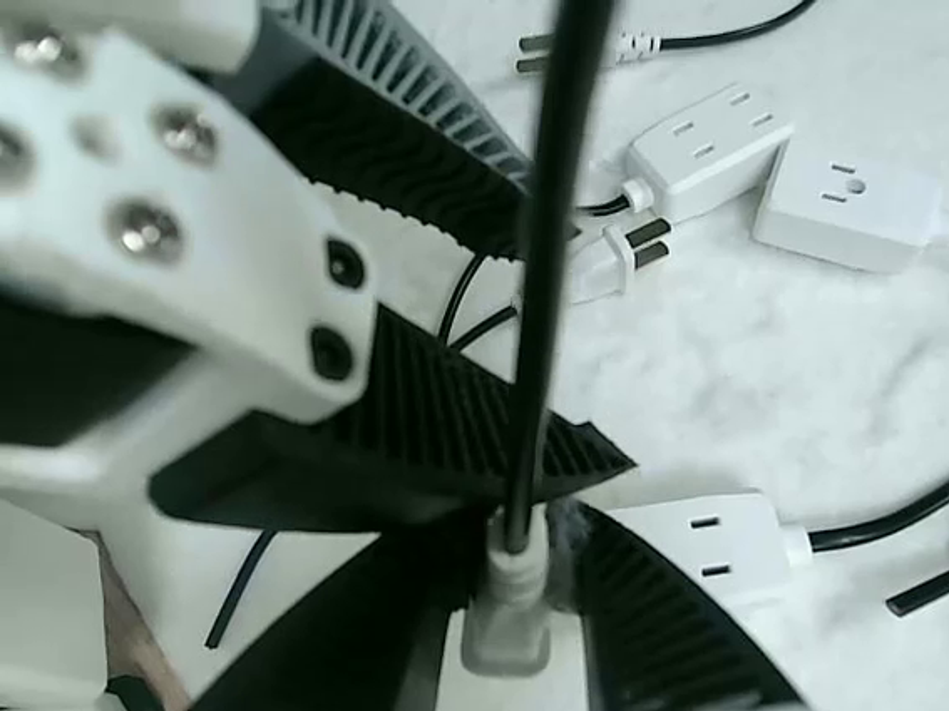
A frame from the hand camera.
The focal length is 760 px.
Q1. Turning the photo upside down by flipping it top to bottom, on which side would the white rectangular socket block located at (708, 154) appear, left or right?
(A) left
(B) right
A1. B

Q2. What sign is the white plug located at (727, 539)'s horizontal offset from centre if rightward counts as positive, positive or negative?
(A) negative
(B) positive
A2. B

Q3. Would the white rectangular socket block located at (708, 154) sit on the left once the photo is rotated through 180 degrees?
(A) yes
(B) no
A3. A

